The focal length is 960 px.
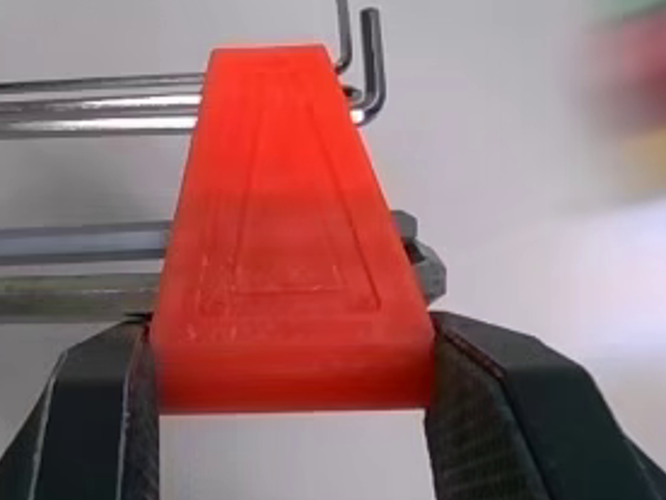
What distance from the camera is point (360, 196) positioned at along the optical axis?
4.35 inches

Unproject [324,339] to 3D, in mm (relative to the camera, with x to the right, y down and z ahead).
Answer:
(-1, 9, 93)

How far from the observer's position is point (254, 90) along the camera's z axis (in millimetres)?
124

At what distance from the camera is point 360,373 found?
0.303ft

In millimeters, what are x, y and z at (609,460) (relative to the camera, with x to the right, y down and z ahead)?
(19, 15, 71)

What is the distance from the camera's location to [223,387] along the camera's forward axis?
0.090 metres

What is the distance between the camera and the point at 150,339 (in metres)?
0.089

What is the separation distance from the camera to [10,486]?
0.067m

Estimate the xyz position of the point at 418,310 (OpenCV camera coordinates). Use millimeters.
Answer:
(8, 6, 97)

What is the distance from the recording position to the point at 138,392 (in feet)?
0.259

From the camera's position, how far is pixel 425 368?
9.4 cm

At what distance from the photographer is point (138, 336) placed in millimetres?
88

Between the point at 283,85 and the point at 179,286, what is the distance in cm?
4.1
